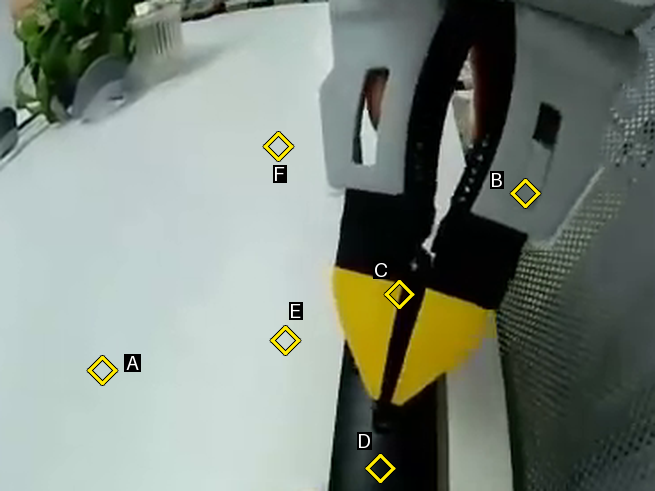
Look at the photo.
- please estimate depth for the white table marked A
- About 16.1 centimetres
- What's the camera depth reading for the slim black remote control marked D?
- About 10.8 centimetres
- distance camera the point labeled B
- About 8.5 centimetres
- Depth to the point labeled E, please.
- About 16.6 centimetres
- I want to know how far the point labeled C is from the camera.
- About 10.1 centimetres
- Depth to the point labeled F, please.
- About 30.2 centimetres
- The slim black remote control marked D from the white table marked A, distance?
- About 14.5 centimetres
